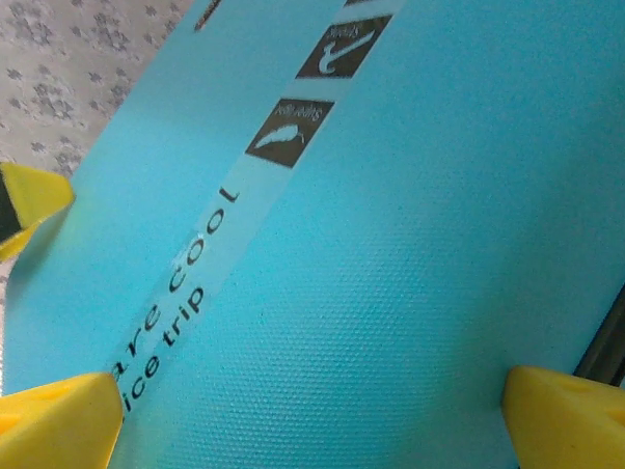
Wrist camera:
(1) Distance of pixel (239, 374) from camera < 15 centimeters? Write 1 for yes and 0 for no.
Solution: 1
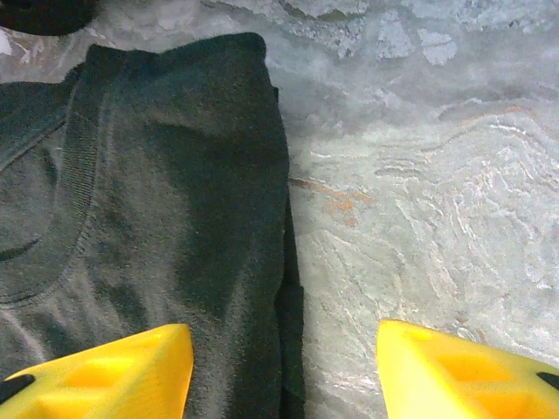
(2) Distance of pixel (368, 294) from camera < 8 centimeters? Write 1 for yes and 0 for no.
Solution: 0
